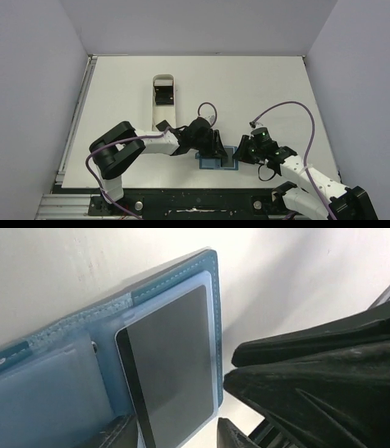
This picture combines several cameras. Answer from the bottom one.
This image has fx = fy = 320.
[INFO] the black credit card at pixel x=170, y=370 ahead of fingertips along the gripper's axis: 2.6 centimeters
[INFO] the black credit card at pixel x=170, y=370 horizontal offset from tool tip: left by 0.3 centimeters
